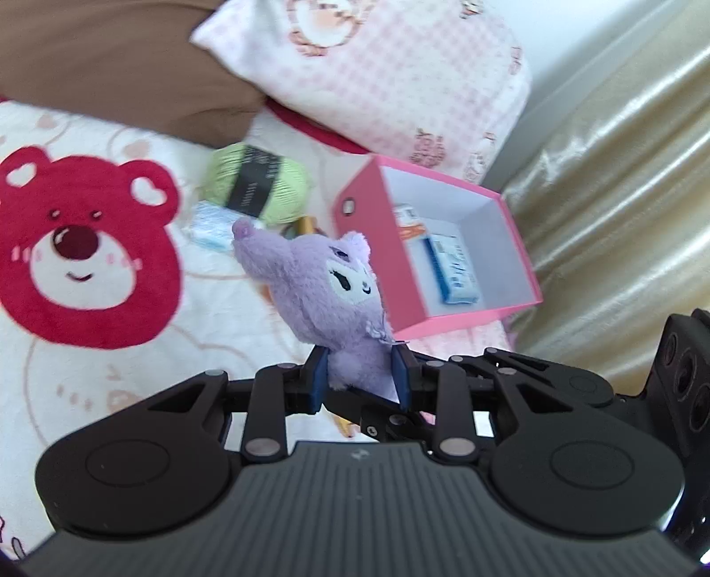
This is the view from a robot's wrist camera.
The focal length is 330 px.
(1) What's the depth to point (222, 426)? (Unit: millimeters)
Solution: 81 mm.
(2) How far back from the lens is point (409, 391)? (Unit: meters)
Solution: 0.107 m.
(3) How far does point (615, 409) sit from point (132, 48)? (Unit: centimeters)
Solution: 51.7 cm.
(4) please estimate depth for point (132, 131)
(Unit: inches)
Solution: 11.9 in.
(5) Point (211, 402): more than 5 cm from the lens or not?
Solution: Yes.
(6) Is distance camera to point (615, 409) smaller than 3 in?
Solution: No.
